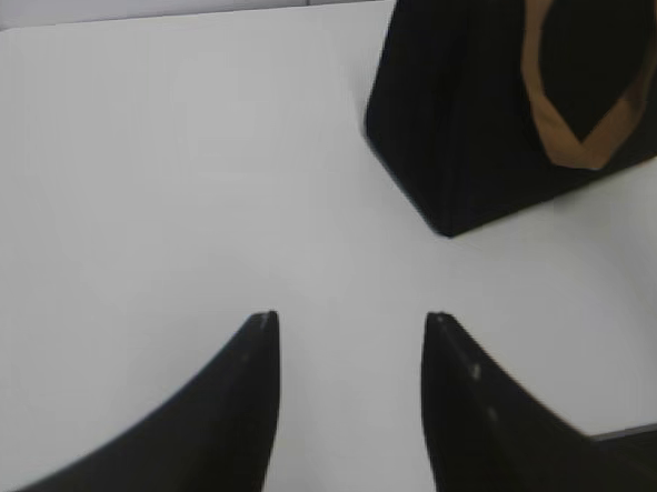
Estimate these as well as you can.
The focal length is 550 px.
1. I want to know the distance between the gripper fingertips and the bag @ <536, 76>. Give it in centimetres. Number only.
30.9
